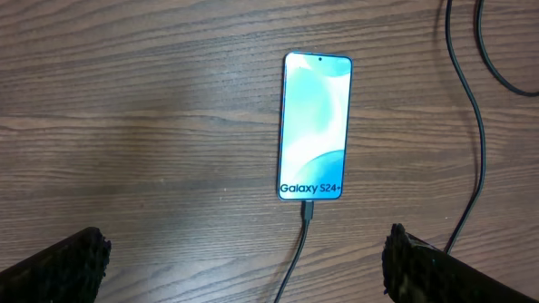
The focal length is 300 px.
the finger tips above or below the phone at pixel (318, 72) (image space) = Below
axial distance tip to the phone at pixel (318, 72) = 24.1 centimeters
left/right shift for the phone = Right by 7.2 centimeters
